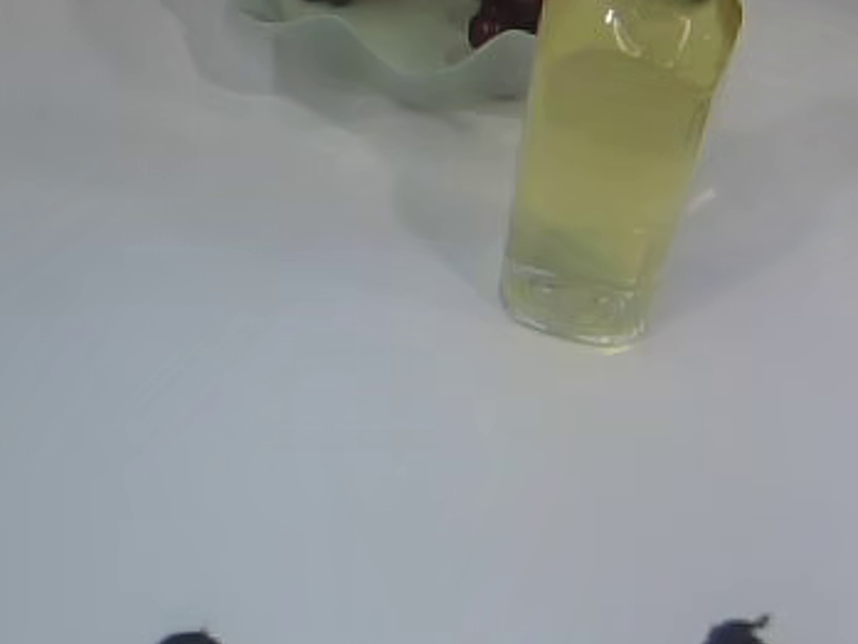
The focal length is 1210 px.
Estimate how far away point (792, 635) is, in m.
0.39
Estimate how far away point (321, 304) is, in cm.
45.8
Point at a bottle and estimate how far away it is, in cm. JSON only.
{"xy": [642, 20], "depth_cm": 35.7}
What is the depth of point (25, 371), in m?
0.43
